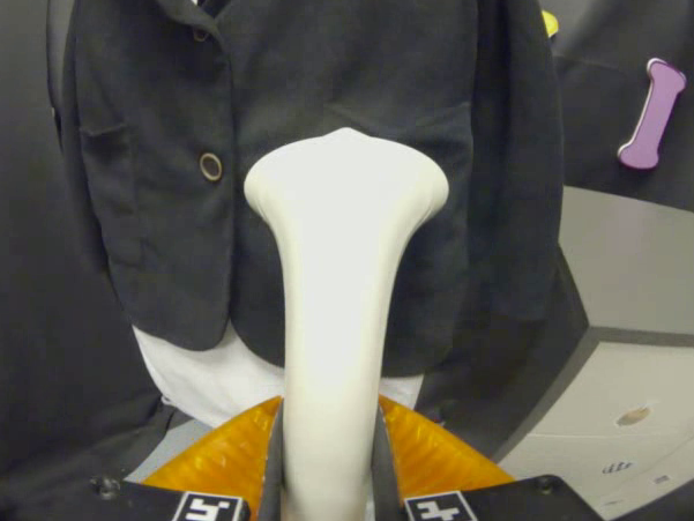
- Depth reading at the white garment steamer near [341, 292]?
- 0.13 m
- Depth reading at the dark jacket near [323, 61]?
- 0.20 m
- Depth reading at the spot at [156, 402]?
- 1.30 m
